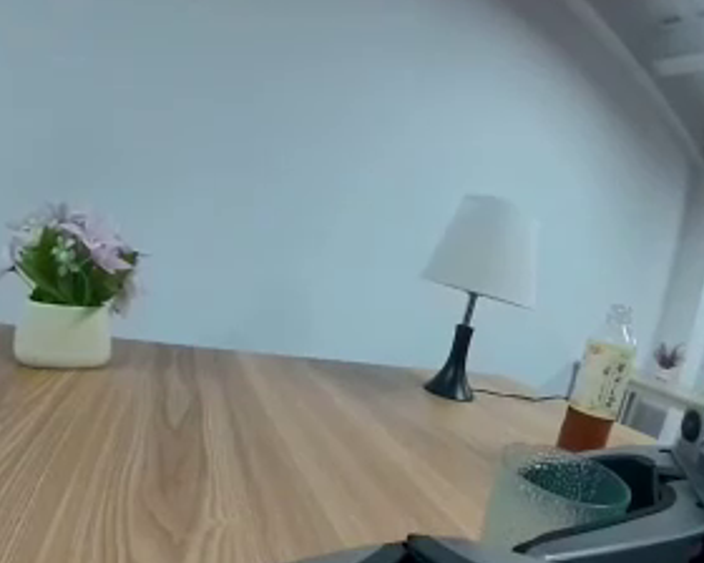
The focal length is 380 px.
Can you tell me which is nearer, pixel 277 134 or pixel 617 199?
pixel 277 134

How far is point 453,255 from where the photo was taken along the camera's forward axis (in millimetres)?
605

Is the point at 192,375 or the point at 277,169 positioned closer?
the point at 192,375

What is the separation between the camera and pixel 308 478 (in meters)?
0.300

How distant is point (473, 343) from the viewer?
161.9cm

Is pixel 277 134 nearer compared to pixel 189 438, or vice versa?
pixel 189 438

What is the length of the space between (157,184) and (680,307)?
3398 mm

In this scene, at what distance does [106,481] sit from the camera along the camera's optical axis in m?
0.238

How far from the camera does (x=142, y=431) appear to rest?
12.78 inches

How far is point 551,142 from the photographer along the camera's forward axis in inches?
64.87

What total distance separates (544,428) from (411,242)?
0.968 meters

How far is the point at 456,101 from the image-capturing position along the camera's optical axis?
4.663 ft

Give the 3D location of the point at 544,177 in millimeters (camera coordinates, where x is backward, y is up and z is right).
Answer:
(-1658, 524, 896)

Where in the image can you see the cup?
(561,493)

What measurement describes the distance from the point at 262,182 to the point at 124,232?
0.438 metres

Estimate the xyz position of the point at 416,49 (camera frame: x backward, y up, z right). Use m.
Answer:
(-1.329, 0.880, 0.214)

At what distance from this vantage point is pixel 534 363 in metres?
1.808

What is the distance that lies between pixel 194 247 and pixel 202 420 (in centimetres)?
87.5
